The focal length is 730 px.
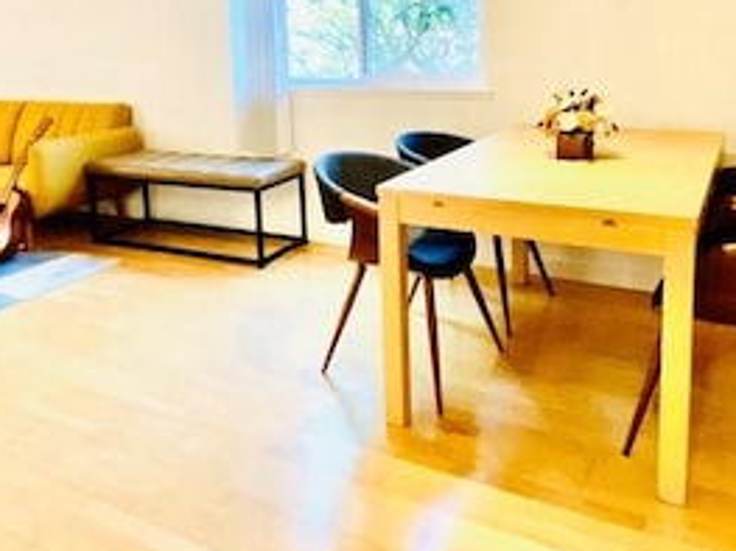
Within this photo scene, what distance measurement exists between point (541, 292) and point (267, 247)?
1586mm

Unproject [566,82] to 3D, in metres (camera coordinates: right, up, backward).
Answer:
(0.92, 0.92, -3.28)

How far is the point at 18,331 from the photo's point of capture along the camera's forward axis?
10.4ft

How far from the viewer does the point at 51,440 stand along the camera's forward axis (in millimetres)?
2383

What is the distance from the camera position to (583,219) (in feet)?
6.47

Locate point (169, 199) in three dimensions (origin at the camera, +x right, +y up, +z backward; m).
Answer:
(-1.30, 0.53, -4.70)

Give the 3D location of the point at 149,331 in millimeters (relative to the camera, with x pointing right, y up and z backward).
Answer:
(-926, -199, -3160)

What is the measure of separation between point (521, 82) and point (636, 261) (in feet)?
3.18

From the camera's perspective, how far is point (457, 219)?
2.14 meters

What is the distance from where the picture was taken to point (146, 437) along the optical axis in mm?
2396

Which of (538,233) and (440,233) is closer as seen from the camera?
(538,233)

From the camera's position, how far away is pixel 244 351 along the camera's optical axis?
9.73 ft

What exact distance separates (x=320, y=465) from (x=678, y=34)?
2272 millimetres

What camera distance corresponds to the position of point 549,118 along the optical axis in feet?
8.62

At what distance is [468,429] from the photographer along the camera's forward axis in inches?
94.9

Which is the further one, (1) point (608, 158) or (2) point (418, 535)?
(1) point (608, 158)

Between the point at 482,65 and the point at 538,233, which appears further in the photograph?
the point at 482,65

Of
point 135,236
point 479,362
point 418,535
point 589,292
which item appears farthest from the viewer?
point 135,236

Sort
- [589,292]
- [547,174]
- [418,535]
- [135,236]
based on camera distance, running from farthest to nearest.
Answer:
1. [135,236]
2. [589,292]
3. [547,174]
4. [418,535]

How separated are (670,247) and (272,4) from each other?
2.78 meters

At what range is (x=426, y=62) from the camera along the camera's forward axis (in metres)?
3.65

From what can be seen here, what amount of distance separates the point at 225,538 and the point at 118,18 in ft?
12.0

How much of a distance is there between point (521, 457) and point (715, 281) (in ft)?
2.42
